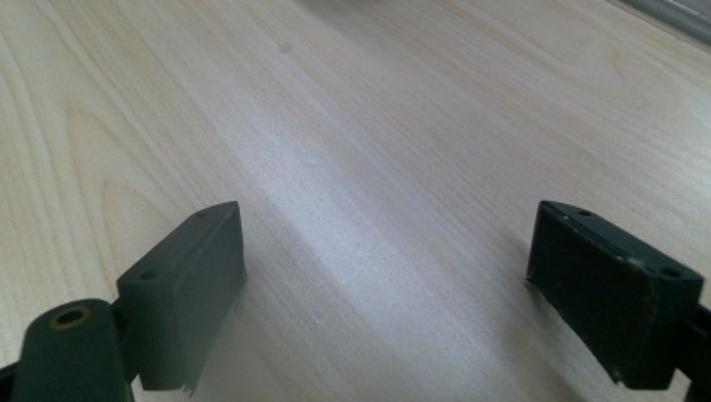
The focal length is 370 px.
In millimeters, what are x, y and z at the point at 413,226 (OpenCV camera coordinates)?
(17, 8, 108)

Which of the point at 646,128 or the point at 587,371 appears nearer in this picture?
the point at 587,371

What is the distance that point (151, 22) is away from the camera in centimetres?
15.6

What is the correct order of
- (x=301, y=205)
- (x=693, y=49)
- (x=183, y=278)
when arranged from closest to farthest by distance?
(x=183, y=278) < (x=301, y=205) < (x=693, y=49)

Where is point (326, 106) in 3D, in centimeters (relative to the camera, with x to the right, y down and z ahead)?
(-1.0, -3.4, 13.1)

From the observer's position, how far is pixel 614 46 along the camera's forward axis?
144 millimetres

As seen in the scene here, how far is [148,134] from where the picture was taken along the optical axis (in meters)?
0.126

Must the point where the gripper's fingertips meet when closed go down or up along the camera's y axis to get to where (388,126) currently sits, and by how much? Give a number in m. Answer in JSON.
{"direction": "up", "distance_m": 0.032}

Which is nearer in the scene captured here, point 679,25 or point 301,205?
point 301,205

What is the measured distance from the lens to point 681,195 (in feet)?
0.365

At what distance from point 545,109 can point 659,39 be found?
6.5 cm

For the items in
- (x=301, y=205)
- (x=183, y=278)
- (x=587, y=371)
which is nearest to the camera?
(x=183, y=278)

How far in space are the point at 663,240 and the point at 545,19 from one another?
101 millimetres

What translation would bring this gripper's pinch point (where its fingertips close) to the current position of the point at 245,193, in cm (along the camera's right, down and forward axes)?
(-4.3, -0.9, 0.2)

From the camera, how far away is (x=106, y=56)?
147 millimetres

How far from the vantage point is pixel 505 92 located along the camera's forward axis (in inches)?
5.23

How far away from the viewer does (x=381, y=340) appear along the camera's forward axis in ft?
0.303

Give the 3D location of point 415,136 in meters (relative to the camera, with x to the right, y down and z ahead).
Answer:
(0.020, -0.022, 0.124)

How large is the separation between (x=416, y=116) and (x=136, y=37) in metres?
0.122

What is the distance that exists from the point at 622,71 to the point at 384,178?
104 millimetres

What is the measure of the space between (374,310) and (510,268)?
0.040 metres

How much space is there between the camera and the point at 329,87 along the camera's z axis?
5.34 inches

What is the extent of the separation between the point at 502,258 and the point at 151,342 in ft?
0.284

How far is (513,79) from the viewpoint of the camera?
0.136 meters

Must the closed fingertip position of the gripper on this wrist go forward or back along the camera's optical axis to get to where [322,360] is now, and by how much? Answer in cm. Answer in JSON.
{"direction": "back", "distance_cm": 2.2}

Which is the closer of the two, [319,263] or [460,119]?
[319,263]

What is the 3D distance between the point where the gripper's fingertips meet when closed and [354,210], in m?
0.010
